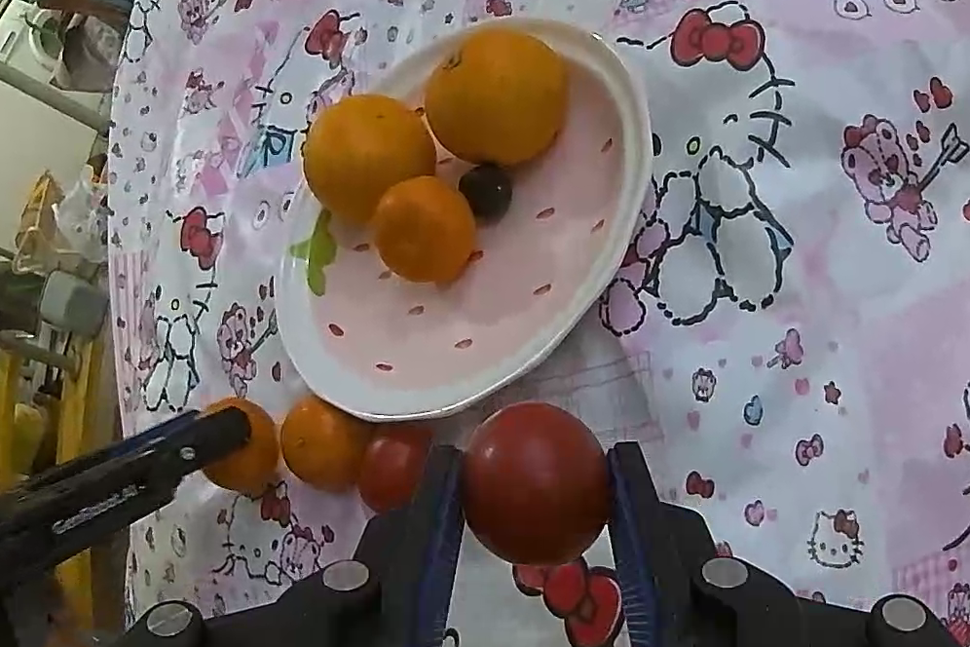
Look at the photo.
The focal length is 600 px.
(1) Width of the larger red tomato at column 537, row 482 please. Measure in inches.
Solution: 1.1 in.
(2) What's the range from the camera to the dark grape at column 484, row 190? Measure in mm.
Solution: 252 mm.
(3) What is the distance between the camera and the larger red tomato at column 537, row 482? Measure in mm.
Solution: 101 mm.
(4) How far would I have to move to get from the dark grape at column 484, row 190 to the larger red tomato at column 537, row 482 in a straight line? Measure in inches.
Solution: 6.8 in.
